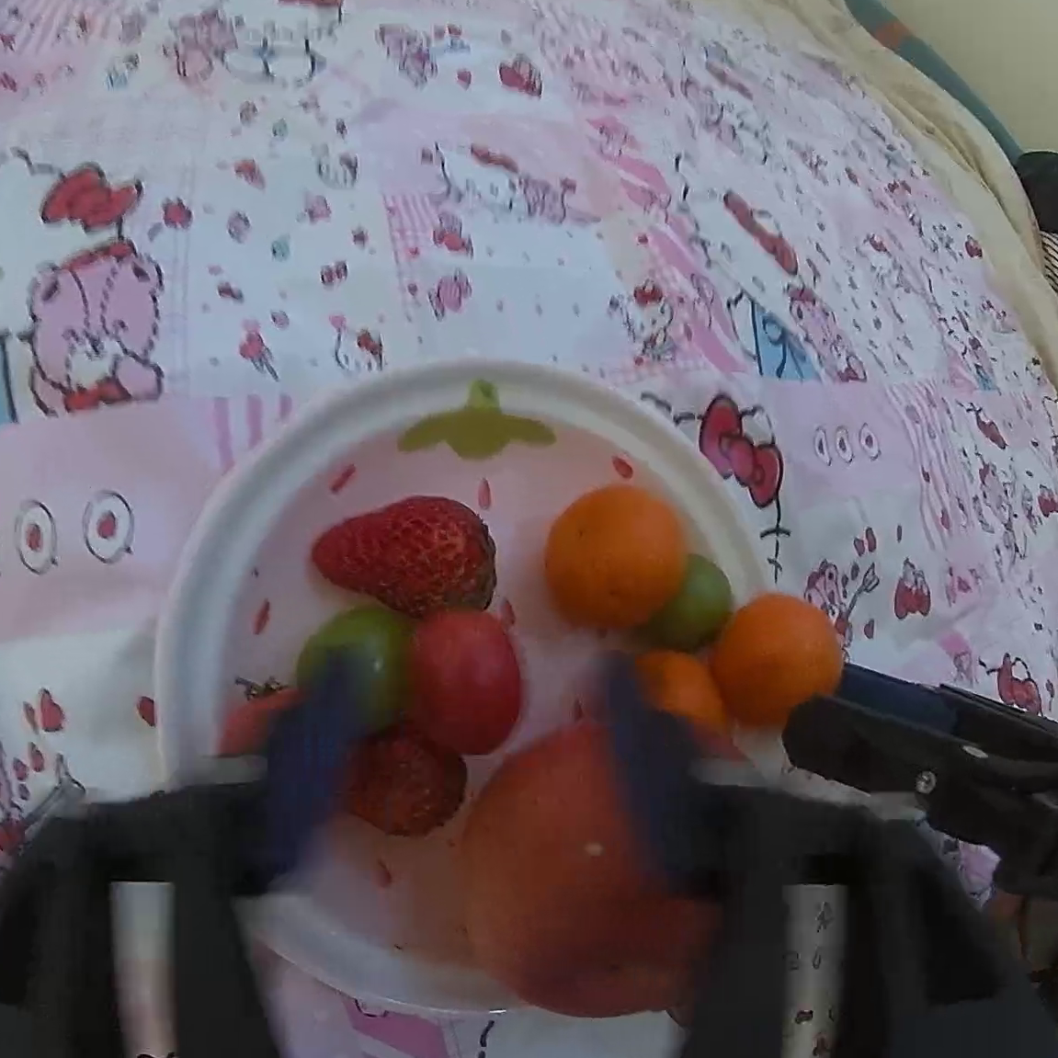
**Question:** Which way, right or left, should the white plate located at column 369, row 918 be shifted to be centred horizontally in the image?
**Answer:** Right

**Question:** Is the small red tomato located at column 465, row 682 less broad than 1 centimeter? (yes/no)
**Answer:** No

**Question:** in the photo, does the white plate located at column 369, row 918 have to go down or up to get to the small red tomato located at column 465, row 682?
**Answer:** Up

